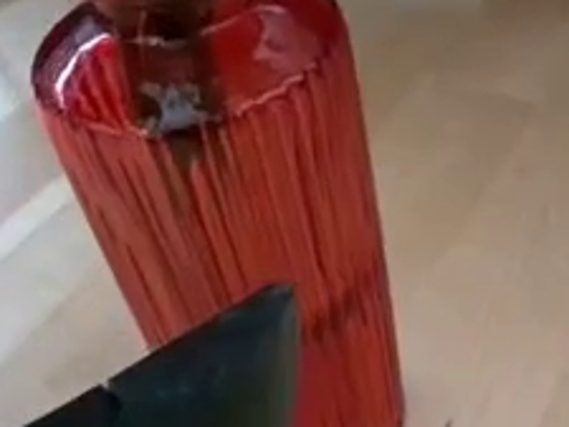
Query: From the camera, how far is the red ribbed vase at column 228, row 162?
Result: 13.1cm
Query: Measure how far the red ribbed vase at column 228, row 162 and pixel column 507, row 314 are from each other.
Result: 12.1cm
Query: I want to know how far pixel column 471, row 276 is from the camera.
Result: 23.4cm
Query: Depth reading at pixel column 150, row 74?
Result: 12.6cm
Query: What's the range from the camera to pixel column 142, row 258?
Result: 14.6cm
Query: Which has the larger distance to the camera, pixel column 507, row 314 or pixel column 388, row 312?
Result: pixel column 507, row 314
